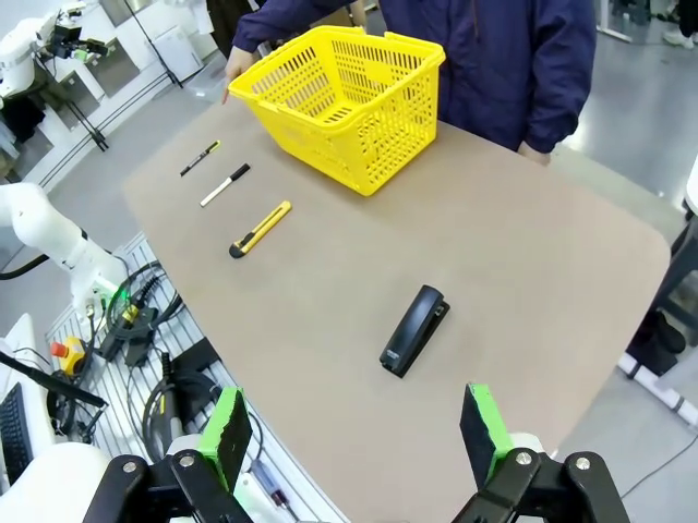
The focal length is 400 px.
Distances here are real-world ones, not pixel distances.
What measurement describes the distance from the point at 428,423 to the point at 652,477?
45.72 inches

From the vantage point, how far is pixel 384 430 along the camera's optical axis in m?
0.47

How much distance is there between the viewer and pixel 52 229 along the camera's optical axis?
0.76 metres

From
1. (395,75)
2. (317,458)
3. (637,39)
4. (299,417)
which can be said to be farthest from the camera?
(637,39)

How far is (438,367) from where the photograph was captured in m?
0.49

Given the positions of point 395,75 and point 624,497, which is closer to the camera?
point 395,75

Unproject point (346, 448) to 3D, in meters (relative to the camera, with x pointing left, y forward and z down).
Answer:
(0.004, 0.466, 0.224)

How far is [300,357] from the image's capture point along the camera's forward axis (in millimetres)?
554

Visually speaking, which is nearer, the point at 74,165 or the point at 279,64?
the point at 279,64

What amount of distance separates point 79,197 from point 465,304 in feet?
12.80

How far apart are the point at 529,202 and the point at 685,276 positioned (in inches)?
38.15

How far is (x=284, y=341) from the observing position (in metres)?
0.58

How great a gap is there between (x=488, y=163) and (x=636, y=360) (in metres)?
1.03

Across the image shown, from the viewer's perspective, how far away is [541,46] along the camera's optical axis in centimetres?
54.5

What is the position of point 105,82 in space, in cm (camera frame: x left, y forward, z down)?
(274.4, 348.7, -212.7)

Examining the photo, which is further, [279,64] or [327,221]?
[279,64]

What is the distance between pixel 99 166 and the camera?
336.3cm

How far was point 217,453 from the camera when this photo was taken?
9.8 cm

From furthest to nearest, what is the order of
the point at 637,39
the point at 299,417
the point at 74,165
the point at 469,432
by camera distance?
the point at 74,165
the point at 637,39
the point at 299,417
the point at 469,432

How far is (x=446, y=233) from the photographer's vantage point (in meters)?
0.59

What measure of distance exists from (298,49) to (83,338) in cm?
92.7

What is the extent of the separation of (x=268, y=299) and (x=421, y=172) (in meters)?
0.34

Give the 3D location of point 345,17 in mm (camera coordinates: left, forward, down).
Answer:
(24, 1951, -1457)
